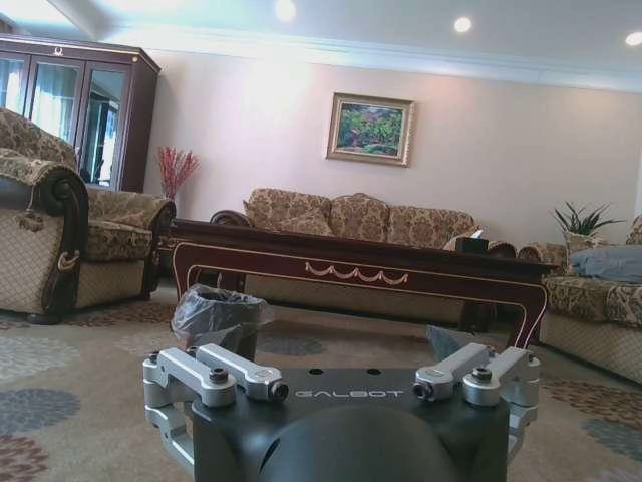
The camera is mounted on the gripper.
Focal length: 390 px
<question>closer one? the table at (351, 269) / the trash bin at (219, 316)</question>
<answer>The trash bin</answer>
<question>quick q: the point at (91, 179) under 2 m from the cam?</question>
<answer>No</answer>
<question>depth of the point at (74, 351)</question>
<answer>Approx. 1.33 m</answer>
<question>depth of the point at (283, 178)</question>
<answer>Approx. 3.88 m</answer>
